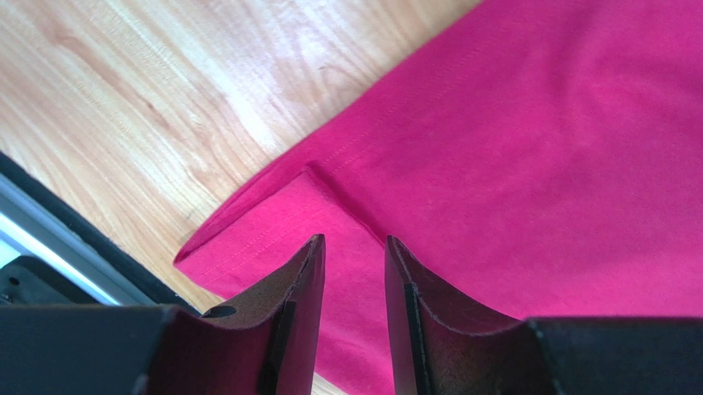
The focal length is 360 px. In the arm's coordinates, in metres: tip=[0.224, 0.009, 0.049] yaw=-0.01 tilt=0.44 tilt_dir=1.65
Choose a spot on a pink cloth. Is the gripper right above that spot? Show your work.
Pink cloth: at (513, 154)
Spot straight below the gripper: (358, 203)
Error right in the image ≈ 0.075 m
Error up in the image ≈ 0.030 m
Image right, in the arm's axes = (cos(yaw), sin(yaw)) = (cos(-0.01), sin(-0.01)) = (1.000, -0.010)
Image up, in the arm's axes = (-sin(yaw), cos(yaw)) = (0.010, 1.000)
Move = error right × image right + error up × image up = 0.075 × (1.000, -0.010) + 0.030 × (0.010, 1.000) = (0.075, 0.029) m
Target = tip + move = (0.224, 0.009) + (0.075, 0.029) = (0.299, 0.038) m
Distance to move = √(0.075² + 0.029²) = 0.080 m
Lined up (within 0.02 m)? 0.080 ≥ 0.02, so no
